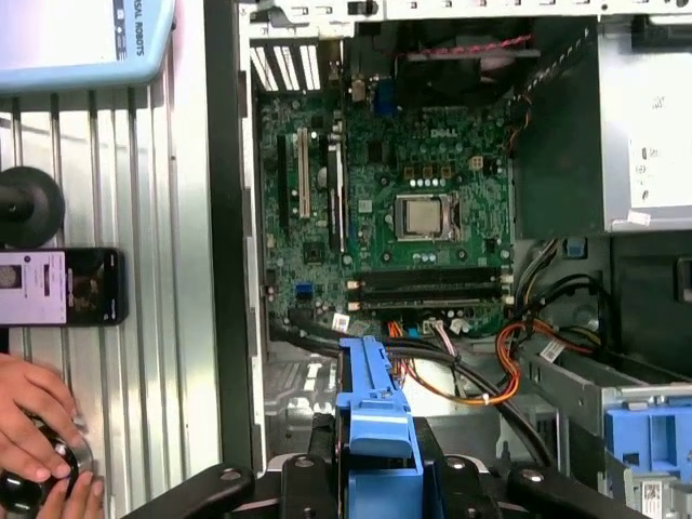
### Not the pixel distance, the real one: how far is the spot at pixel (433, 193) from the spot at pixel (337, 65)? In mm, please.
Just about 148 millimeters.

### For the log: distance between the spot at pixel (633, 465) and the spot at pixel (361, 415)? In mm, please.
Straight line: 245 millimeters.

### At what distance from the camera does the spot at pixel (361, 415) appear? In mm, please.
Looks like 131 millimeters.

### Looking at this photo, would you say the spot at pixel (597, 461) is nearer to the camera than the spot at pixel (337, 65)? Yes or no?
Yes

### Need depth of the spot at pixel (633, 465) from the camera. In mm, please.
The spot at pixel (633, 465) sits about 274 millimeters away.

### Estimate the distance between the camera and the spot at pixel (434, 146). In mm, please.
421 millimeters from the camera.

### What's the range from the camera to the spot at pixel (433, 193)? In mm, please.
It's about 421 millimeters away.

